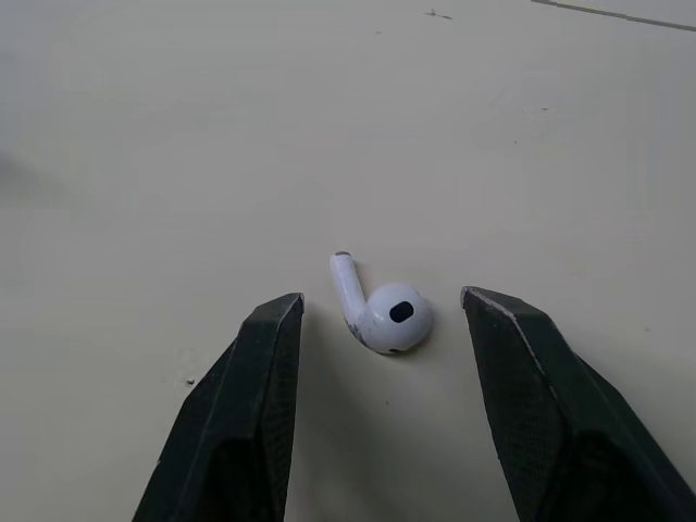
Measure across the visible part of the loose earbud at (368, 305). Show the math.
Actual size ≈ 2.5 cm
Opposite edges: (337, 289), (426, 336)
Apparent size = √((426 - 337)² + (336 - 289)²) = 101 px
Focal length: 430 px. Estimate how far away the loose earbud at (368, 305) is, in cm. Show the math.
Depth = focal length × actual size / apparent size = 430 × 2.5 / 101 = 10.6 cm
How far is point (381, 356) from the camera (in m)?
0.10
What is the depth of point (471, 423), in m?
0.09
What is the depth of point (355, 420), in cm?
9.3
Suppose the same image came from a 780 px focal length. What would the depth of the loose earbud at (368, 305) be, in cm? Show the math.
Depth = focal length × actual size / apparent size = 780 × 2.5 / 101 = 19.3 cm
